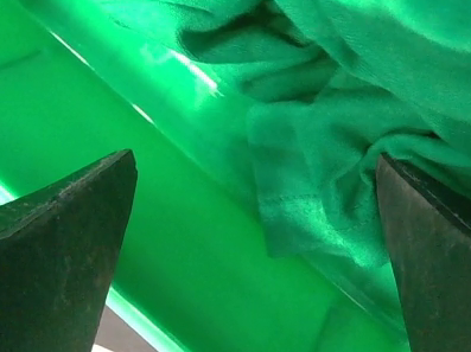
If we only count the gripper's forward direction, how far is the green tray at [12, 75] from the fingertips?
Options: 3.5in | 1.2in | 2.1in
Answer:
1.2in
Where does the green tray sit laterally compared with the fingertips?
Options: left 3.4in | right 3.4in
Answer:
left 3.4in
